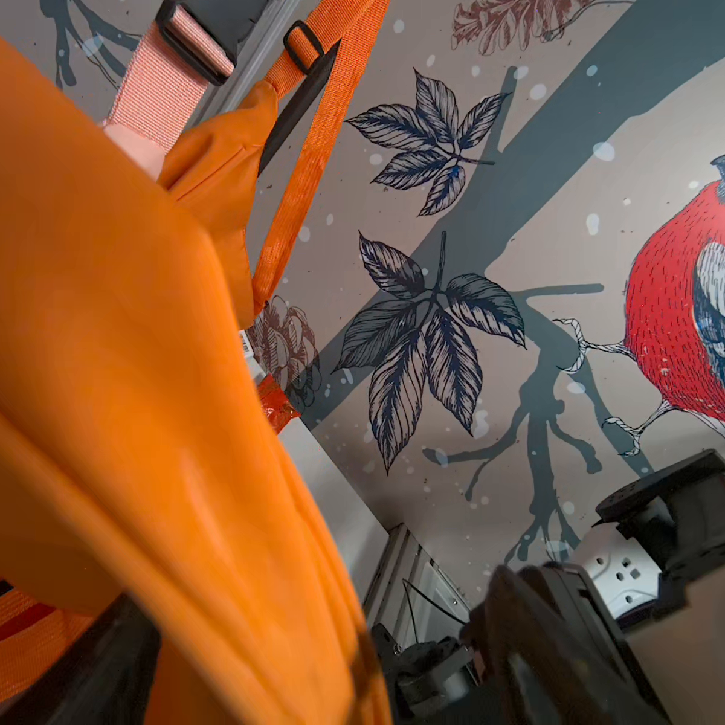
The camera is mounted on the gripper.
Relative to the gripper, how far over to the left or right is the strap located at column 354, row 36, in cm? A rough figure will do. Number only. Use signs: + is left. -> -3
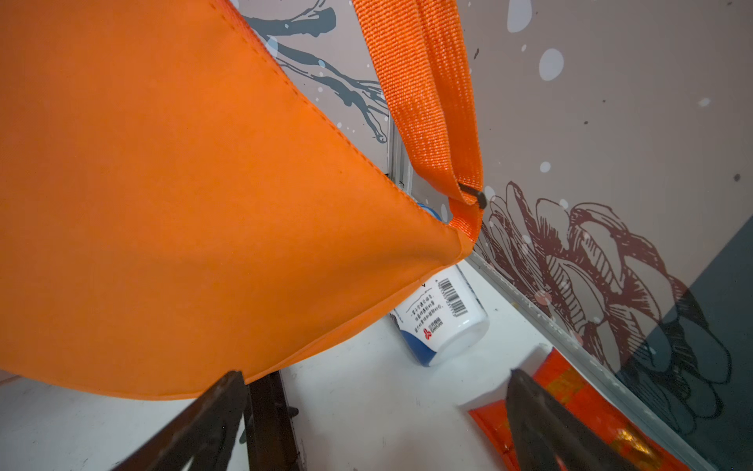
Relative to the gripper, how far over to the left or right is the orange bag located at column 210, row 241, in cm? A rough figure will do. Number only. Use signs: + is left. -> +7
